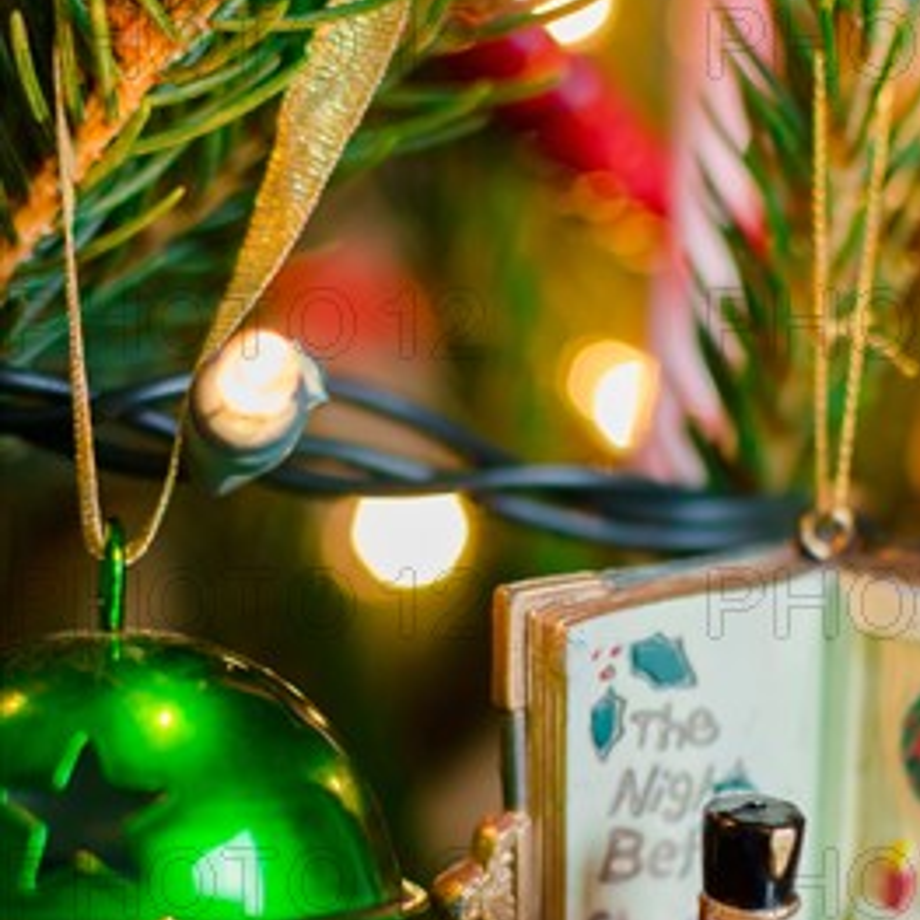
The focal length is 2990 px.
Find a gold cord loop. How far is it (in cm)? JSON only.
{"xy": [841, 480], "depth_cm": 31.9}
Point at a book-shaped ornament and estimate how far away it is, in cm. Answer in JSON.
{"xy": [897, 876], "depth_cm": 32.4}
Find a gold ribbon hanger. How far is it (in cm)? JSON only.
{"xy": [278, 197], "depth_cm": 27.5}
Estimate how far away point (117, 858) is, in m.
0.255
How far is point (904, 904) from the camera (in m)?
0.323
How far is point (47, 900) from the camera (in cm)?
25.5
